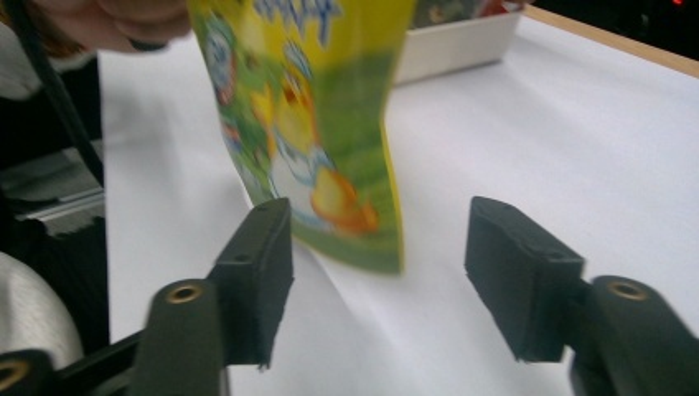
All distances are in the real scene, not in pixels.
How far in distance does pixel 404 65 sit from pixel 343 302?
0.228 m

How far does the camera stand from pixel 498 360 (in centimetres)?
15.9

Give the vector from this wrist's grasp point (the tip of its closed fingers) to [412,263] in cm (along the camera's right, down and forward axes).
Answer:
(2.7, 2.7, 8.6)

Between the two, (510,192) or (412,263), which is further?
(510,192)

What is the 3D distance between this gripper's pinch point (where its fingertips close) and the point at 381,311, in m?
0.082

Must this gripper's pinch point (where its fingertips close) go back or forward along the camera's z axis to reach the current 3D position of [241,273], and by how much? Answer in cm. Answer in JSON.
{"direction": "back", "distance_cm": 4.4}

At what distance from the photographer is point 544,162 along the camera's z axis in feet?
0.834

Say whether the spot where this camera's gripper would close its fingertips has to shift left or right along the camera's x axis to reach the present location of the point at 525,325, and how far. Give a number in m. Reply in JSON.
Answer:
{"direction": "right", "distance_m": 0.028}

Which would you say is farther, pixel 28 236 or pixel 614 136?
pixel 28 236

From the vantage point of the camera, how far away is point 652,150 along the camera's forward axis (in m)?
0.259

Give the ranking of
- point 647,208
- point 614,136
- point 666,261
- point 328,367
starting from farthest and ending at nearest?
1. point 614,136
2. point 647,208
3. point 666,261
4. point 328,367

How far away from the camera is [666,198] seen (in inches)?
8.87

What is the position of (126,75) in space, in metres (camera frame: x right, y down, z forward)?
(-0.229, -0.128, 0.366)

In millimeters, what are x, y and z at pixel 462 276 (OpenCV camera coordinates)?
(61, 41, 191)

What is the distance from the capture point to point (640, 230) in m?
0.208

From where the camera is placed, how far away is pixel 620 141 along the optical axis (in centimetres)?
26.9

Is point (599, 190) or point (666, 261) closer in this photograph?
point (666, 261)

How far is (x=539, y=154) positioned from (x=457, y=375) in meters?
0.178

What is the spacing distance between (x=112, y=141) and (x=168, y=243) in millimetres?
135

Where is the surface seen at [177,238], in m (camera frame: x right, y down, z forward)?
(-0.104, 0.024, 0.217)

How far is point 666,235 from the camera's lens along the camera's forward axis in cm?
20.5

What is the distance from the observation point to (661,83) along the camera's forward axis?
0.327m

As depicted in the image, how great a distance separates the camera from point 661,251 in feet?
0.645

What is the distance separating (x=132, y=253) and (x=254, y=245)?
17.4 centimetres

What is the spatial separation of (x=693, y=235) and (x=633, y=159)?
0.069 meters

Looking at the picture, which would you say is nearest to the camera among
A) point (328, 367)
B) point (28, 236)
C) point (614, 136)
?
point (328, 367)

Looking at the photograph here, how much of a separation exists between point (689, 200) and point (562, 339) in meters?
0.228
